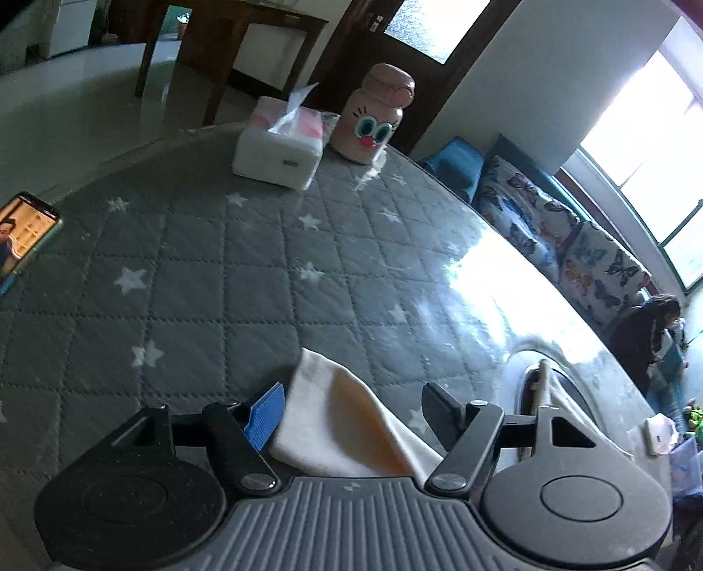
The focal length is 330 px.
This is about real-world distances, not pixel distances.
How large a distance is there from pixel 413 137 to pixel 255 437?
207.9cm

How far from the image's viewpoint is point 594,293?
1.553 metres

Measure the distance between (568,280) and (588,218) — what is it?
40.4cm

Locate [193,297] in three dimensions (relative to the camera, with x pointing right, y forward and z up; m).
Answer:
(-0.114, 0.211, 0.008)

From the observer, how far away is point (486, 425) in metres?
0.085

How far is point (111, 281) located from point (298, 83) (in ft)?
7.399

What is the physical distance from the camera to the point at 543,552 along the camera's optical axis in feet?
0.121

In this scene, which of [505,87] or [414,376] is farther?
[505,87]

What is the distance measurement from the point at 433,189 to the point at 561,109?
163.1 centimetres

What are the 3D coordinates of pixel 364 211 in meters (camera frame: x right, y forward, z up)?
(0.012, 0.372, 0.114)

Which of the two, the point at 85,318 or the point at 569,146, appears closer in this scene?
the point at 85,318

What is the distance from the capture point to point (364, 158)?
17.15 inches

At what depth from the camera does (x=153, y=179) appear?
25.3cm

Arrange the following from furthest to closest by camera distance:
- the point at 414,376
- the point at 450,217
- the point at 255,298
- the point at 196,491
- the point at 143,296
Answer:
the point at 450,217 > the point at 414,376 > the point at 255,298 > the point at 143,296 > the point at 196,491

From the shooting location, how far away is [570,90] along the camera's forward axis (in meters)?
1.231

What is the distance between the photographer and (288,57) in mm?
1687

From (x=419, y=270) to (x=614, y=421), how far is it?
45.7 centimetres

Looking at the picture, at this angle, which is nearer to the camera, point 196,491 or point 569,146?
point 196,491

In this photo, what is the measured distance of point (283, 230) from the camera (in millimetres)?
293

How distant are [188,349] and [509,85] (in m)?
2.018

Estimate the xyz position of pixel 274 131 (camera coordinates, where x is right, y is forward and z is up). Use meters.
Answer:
(-0.078, 0.283, 0.175)

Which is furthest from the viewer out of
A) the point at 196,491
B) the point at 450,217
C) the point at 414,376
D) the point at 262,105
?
the point at 450,217

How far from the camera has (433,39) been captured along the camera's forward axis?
158.3 centimetres
